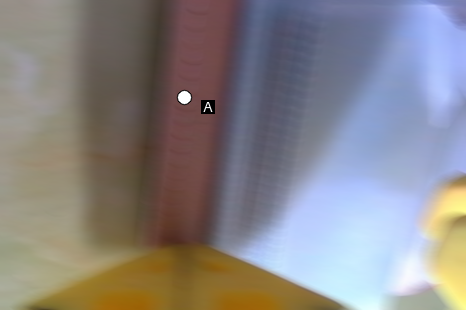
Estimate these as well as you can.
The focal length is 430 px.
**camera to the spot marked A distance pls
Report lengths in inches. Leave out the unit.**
3.1

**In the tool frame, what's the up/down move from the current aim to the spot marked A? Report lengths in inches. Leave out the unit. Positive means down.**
-1.4

